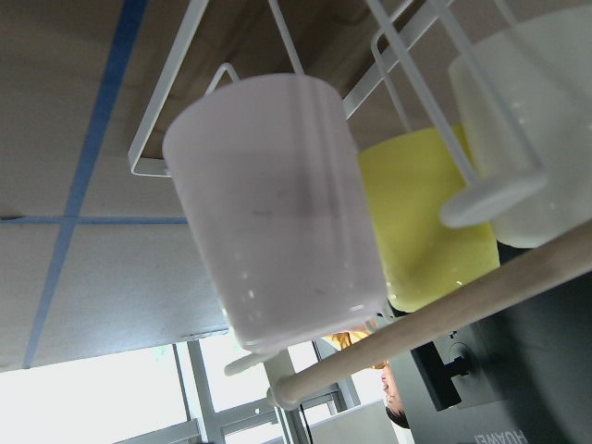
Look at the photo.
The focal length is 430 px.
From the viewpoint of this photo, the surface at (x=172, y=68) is 22.2 centimetres away.
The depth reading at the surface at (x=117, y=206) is 32.8 centimetres.
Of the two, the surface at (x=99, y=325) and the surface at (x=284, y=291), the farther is the surface at (x=99, y=325).
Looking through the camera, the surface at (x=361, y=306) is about 13.5 centimetres away.
